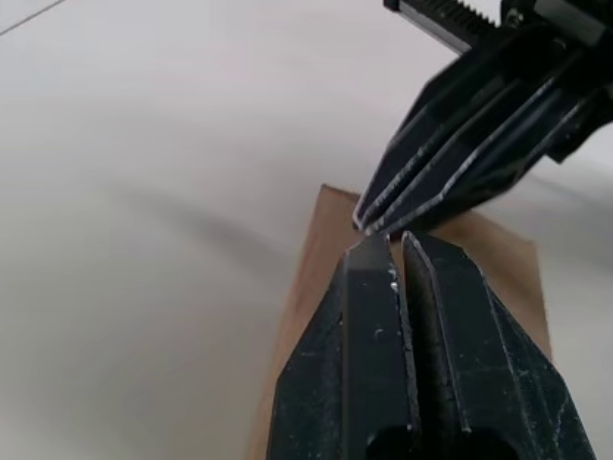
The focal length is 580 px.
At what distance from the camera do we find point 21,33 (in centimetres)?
28.4

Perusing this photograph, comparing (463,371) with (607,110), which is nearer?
(463,371)

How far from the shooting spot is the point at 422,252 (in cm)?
8.3

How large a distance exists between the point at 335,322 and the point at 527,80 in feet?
0.306

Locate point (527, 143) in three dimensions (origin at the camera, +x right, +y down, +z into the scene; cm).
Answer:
(4.9, -1.9, 12.5)

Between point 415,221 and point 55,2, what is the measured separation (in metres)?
0.276

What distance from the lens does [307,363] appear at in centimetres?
6.7

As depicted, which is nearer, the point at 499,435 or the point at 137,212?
the point at 499,435

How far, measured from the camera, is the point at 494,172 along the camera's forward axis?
0.396ft

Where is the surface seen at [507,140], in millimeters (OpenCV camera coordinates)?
(44, -20, 124)

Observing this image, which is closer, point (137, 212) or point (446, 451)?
point (446, 451)

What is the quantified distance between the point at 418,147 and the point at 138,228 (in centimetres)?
13.1

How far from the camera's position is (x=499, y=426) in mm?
56

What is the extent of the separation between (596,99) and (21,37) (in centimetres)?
26.0

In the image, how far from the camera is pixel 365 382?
0.200ft

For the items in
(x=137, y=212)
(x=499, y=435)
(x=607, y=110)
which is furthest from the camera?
(x=137, y=212)

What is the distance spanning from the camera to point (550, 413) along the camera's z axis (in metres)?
0.060

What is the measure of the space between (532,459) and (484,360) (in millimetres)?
11

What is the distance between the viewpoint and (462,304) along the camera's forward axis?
0.228 feet

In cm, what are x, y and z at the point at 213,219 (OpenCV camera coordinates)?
(-3.6, -0.4, 23.2)

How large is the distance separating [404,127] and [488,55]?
28 millimetres

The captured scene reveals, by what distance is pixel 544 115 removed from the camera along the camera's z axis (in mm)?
128

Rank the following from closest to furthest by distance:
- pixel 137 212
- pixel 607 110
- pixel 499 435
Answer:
pixel 499 435
pixel 607 110
pixel 137 212
